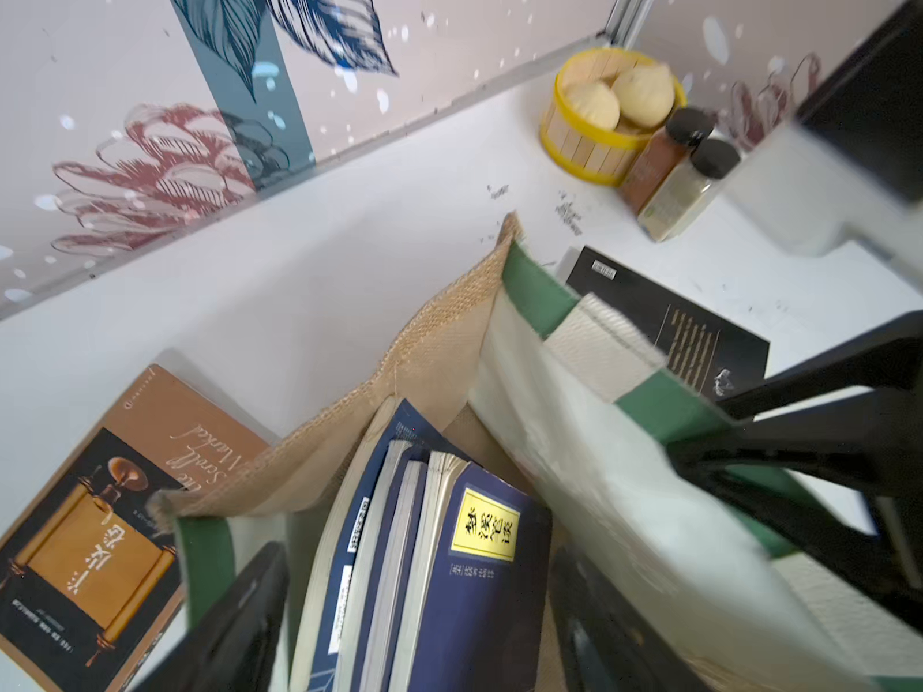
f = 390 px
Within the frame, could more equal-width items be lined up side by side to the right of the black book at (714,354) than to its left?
No.

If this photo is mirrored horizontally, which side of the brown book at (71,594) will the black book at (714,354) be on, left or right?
Left.

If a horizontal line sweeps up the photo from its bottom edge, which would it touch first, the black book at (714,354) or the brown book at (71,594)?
The brown book.

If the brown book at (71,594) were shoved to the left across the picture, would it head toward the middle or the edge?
The edge.

